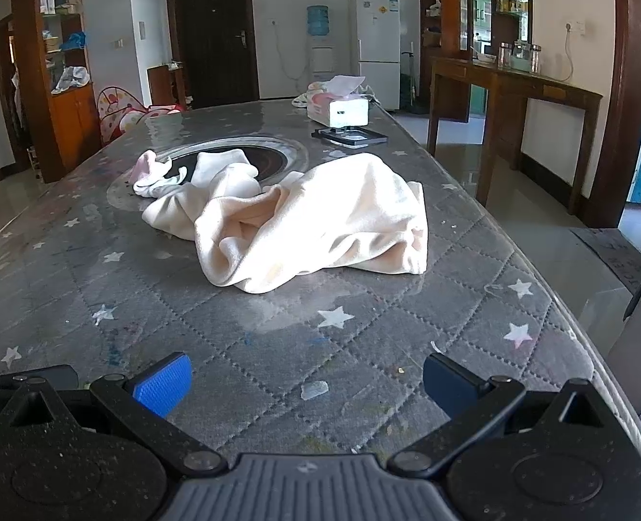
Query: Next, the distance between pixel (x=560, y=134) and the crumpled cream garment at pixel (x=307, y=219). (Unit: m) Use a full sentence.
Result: From pixel (x=560, y=134) to the crumpled cream garment at pixel (x=307, y=219) it is 2.322 m.
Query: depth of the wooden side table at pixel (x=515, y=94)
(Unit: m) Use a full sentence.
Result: The wooden side table at pixel (x=515, y=94) lies at roughly 1.377 m from the camera.
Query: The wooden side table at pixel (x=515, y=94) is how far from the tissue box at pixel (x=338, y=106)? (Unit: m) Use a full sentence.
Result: A straight line from the tissue box at pixel (x=338, y=106) to the wooden side table at pixel (x=515, y=94) would be 1.260 m long.
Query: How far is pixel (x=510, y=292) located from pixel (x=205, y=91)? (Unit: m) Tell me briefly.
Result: The 3D distance between pixel (x=510, y=292) and pixel (x=205, y=91) comes to 4.632 m.
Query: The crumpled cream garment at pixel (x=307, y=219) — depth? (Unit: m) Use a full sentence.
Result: Relative to the camera, the crumpled cream garment at pixel (x=307, y=219) sits at a depth of 0.256 m.
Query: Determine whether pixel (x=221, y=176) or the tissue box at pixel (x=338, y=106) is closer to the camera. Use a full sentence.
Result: Checking pixel (x=221, y=176) against the tissue box at pixel (x=338, y=106), the one with less depth is pixel (x=221, y=176).
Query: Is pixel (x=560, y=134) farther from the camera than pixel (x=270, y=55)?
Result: No
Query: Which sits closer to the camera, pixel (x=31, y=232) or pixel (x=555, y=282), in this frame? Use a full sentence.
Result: Pixel (x=31, y=232) and pixel (x=555, y=282) differ in depth, and the closer of them is pixel (x=31, y=232).
